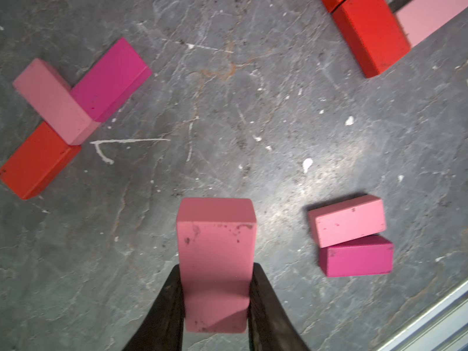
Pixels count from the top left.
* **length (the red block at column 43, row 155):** 60 millimetres
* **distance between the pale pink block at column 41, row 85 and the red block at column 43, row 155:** 51 millimetres
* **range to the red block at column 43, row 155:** 160 millimetres
